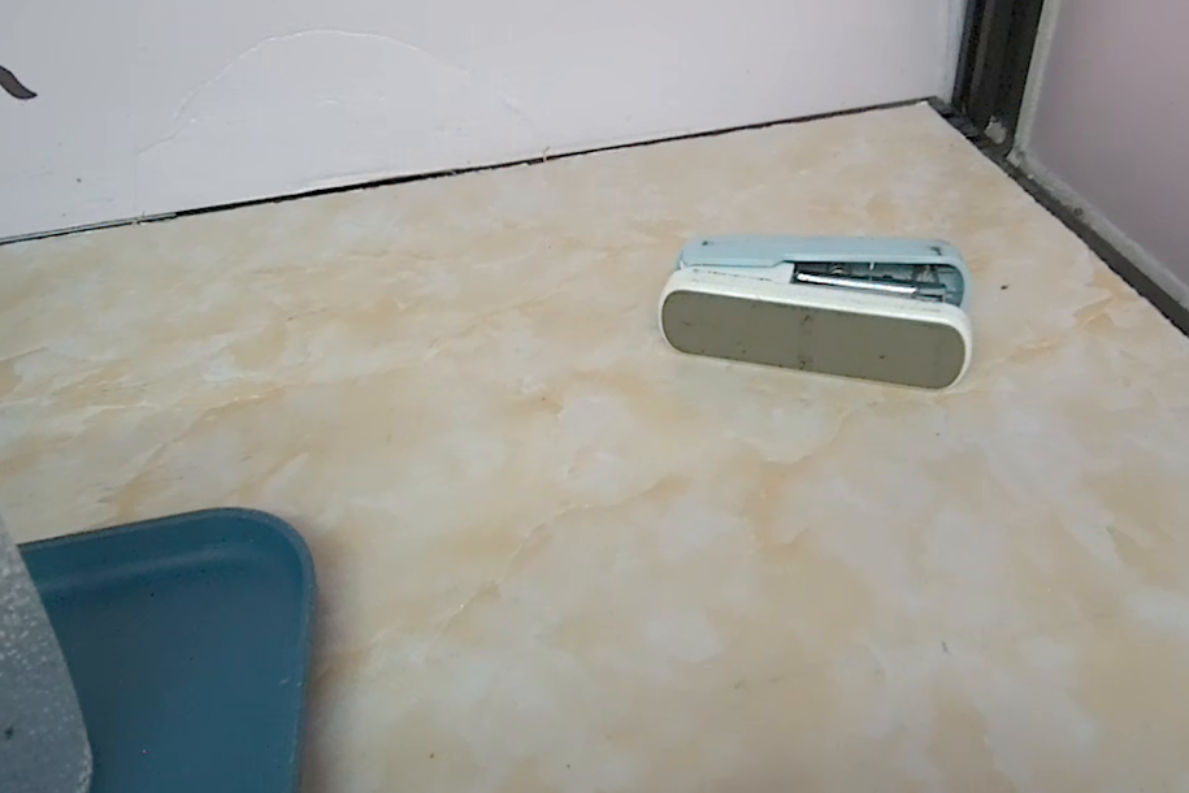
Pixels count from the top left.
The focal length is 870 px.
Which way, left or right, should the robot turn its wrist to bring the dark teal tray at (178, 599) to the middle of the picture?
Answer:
left
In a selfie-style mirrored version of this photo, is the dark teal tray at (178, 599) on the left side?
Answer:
no
